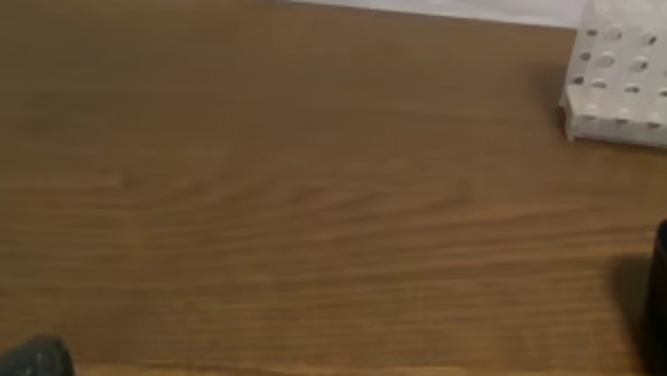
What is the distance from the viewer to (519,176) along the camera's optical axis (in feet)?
1.440

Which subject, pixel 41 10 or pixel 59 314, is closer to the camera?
pixel 59 314

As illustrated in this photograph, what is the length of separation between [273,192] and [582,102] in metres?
0.213

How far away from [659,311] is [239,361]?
0.627 feet

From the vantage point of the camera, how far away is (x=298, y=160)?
1.435ft

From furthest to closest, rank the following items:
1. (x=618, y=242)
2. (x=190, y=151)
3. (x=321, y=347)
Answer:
(x=190, y=151) → (x=618, y=242) → (x=321, y=347)

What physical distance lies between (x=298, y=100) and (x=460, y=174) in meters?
0.125

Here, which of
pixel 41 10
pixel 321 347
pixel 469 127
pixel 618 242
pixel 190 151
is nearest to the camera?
pixel 321 347

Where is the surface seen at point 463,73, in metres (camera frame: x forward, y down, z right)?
(0.540, -0.087, 0.099)

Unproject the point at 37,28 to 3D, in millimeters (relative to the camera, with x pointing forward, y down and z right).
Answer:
(548, -117, -212)

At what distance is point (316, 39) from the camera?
0.566m

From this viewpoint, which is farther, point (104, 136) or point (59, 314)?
point (104, 136)

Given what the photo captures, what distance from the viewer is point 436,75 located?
1.749 feet

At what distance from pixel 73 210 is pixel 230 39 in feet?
0.696

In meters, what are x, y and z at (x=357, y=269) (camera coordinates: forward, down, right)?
(0.368, 0.039, 0.013)

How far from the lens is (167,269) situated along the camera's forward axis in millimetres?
362

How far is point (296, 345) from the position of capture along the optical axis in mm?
329

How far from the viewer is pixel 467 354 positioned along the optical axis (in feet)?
1.075

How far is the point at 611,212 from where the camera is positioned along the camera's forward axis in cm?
41.5

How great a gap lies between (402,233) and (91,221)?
15.7 cm

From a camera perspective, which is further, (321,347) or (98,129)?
(98,129)

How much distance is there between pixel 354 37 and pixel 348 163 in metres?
0.173

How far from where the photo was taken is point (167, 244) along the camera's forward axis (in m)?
0.374
